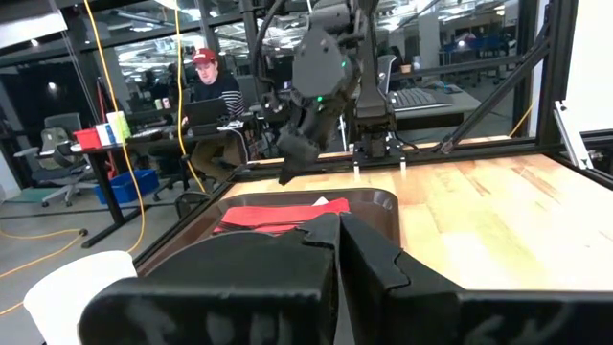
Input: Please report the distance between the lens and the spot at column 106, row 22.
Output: about 315.9 centimeters
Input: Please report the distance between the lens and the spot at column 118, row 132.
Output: about 198.0 centimeters
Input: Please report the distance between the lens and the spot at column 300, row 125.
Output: about 42.4 centimeters
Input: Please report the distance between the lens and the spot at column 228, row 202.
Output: about 61.7 centimeters
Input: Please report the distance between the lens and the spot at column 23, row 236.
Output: about 261.7 centimeters
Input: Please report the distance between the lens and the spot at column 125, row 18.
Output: about 315.6 centimeters
